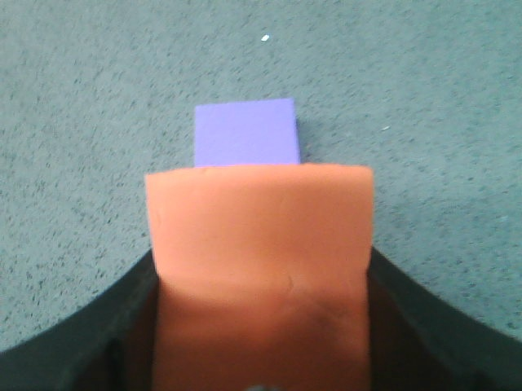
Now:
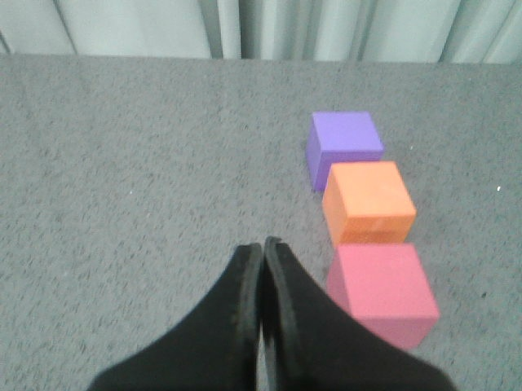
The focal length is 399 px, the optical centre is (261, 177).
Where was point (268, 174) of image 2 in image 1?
hidden
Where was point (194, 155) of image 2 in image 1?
[49, 165]
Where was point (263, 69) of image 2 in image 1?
out of view
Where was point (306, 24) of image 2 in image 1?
out of view
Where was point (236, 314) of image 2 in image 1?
on the gripper
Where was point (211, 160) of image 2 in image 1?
[72, 175]
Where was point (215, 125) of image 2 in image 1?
[88, 106]
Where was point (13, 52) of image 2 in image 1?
out of view
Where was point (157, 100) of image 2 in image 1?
[14, 64]
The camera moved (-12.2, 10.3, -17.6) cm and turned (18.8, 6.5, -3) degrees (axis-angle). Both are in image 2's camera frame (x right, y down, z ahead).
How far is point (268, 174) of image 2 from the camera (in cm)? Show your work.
Same point in image 1: hidden, so can't triangulate
Depth ≈ 43.6 cm
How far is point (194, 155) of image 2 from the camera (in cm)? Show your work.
Same point in image 1: (49, 165)
Lens distortion: small
Corrected for the turn = (49, 165) rotated by (-18.8, -6.5, 3) degrees = (-27, 290)
Shift in x = -27 - 194 = -221 px
Pixels from centre = -27 - 261 = -288 px
Depth = (focal length · move right - pixels from centre · move ahead) / shift = (399 · (-12.2) - (-288) · (-17.6)) / (-221) = (-4867.8 - 5068.8) / (-221) = -9936.6 / (-221) = 45.0 cm
